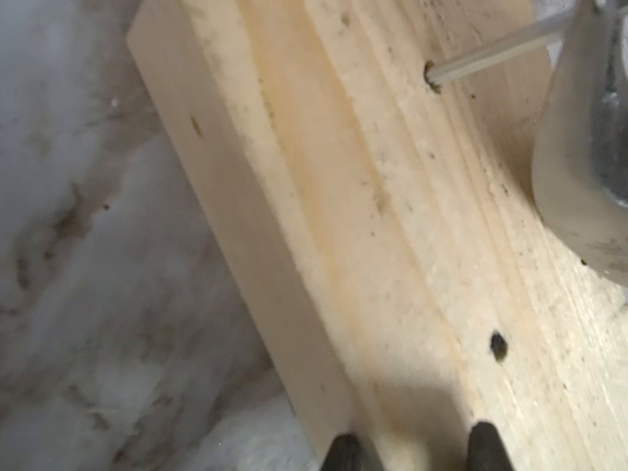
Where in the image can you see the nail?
[511,48]

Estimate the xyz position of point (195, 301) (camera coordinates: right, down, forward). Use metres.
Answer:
(-0.023, 0.012, 0.113)

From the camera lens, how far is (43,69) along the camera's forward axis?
10.0 centimetres

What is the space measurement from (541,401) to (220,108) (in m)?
0.084

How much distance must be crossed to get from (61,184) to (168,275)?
0.025 m

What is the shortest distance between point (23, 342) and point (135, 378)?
0.020 meters

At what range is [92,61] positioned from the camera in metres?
0.104

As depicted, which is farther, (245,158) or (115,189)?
(115,189)

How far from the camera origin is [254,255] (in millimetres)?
97

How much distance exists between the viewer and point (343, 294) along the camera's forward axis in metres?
0.085

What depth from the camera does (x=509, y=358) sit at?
0.101 metres

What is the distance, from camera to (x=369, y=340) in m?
0.087

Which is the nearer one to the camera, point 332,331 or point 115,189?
point 332,331

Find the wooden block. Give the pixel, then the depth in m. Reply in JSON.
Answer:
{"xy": [386, 211], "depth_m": 0.088}

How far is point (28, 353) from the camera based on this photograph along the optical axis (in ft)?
0.332

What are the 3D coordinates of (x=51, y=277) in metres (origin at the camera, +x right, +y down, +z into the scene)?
(-0.046, 0.006, 0.102)

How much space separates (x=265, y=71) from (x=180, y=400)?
0.066 meters

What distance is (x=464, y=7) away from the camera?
0.317ft
